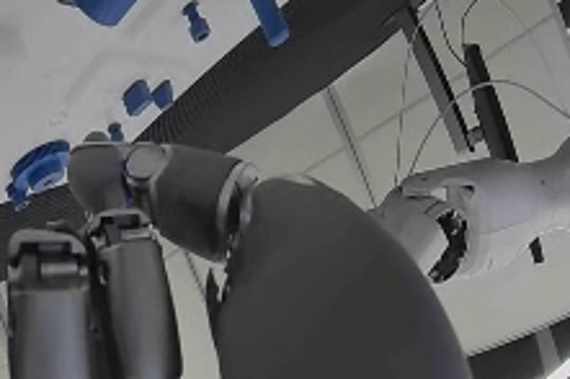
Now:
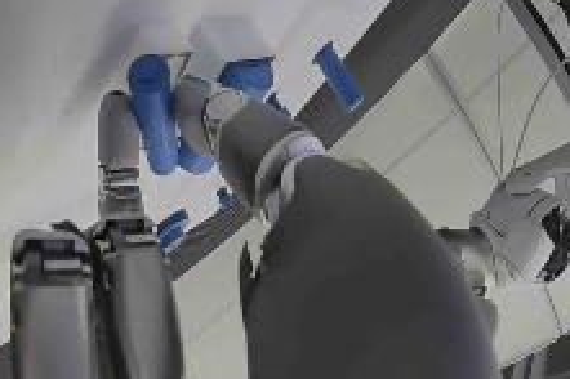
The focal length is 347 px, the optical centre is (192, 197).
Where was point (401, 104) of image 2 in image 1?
[295, 130]
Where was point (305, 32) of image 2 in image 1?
out of view
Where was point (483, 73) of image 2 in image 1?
[379, 117]
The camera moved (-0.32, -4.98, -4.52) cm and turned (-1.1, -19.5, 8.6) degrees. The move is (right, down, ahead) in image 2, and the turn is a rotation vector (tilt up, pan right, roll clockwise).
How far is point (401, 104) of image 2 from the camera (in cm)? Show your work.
Same point in image 1: (295, 130)
Lens distortion: too large to triangulate
Depth ≈ 123.7 cm
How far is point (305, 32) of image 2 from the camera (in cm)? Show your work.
Same point in image 1: out of view, so can't triangulate
Depth ≈ 21.0 cm
